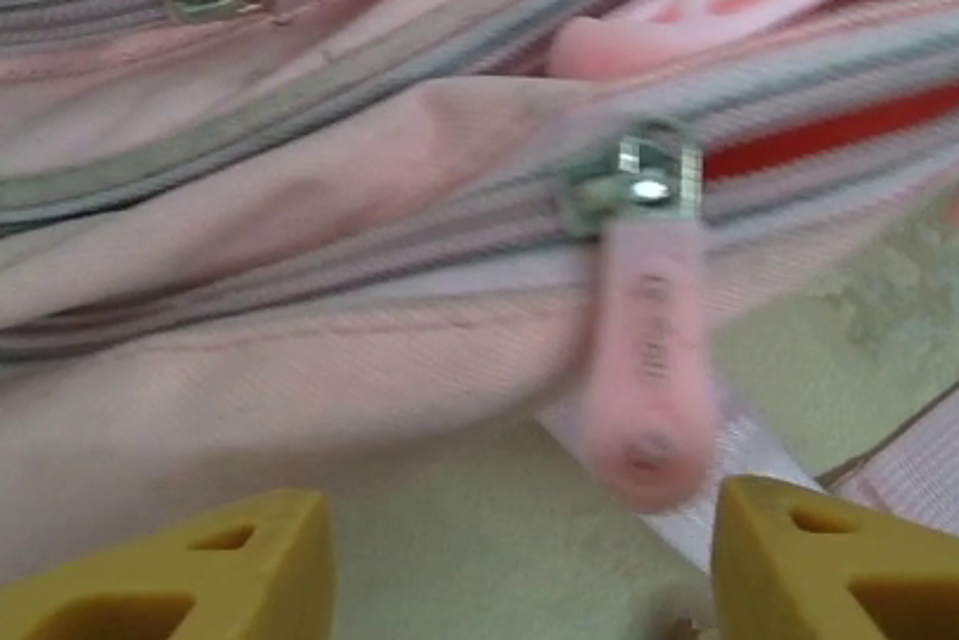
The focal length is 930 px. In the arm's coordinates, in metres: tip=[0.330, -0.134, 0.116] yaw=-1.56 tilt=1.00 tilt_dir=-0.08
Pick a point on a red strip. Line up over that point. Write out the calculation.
Red strip: at (872, 126)
Spot straight below the gripper: (451, 637)
Gap right in the image: about 0.042 m
Gap up in the image: about 0.047 m
Image right, in the arm's axes = (cos(yaw), sin(yaw)) = (cos(-1.56), sin(-1.56)) = (0.011, -1.000)
Image up, in the arm's axes = (-sin(yaw), cos(yaw)) = (1.000, 0.011)
Move = gap right * image right + gap up * image up = 0.042 * (0.011, -1.000) + 0.047 * (1.000, 0.011) = (0.047, -0.041) m
Goal = tip + move = (0.330, -0.134) + (0.047, -0.041) = (0.377, -0.175) m
Length of the move = sqrt(0.047^2 + (-0.041)^2) = 0.062 m
Lined up before moving (within 0.02 m)? 0.062 >= 0.02, so no
